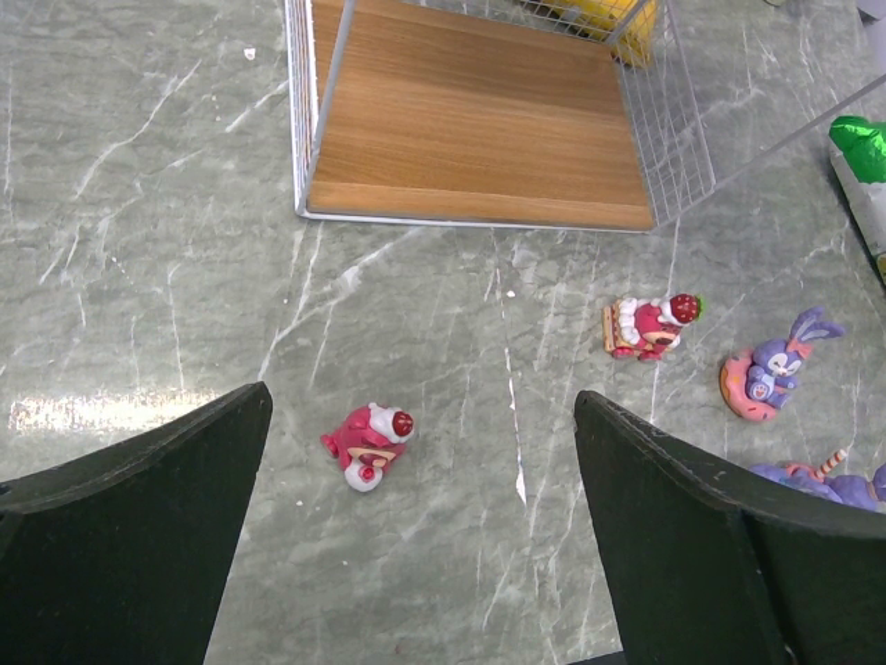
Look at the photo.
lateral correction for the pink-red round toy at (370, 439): left
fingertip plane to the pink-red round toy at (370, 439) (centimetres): 6.1
